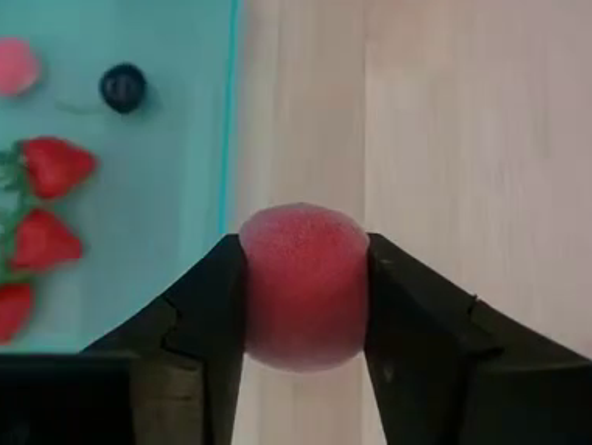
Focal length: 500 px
Prompt: Looking at this photo, what's the depth of the small dark berry at pixel (123, 81), in mm? Roughly is fine.
Response: 253

Prompt: To pick up the small dark berry at pixel (123, 81), how wide is it across, in mm? Roughly is fine.
Response: 24

Prompt: The pink berry at pixel (2, 61) — depth, in mm? Roughly is fine.
Response: 259

Prompt: The pink berry at pixel (2, 61) and the small dark berry at pixel (123, 81): distance, in mm? Roughly is fine.
Response: 66

